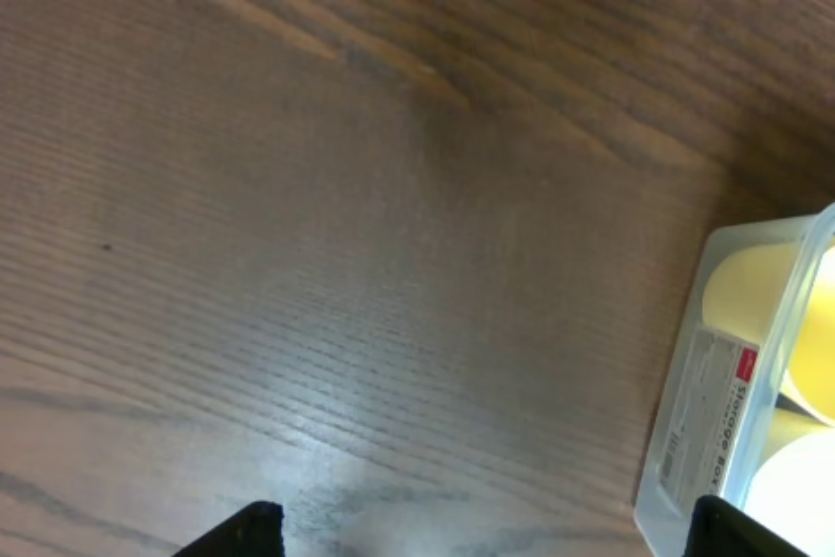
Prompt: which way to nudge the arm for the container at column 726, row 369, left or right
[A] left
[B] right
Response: [B]

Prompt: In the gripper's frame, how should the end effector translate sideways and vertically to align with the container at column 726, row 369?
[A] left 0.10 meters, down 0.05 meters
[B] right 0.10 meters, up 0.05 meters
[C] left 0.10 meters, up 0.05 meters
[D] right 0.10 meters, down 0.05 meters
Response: [D]

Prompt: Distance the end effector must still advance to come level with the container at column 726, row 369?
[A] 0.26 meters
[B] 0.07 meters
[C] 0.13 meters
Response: [C]

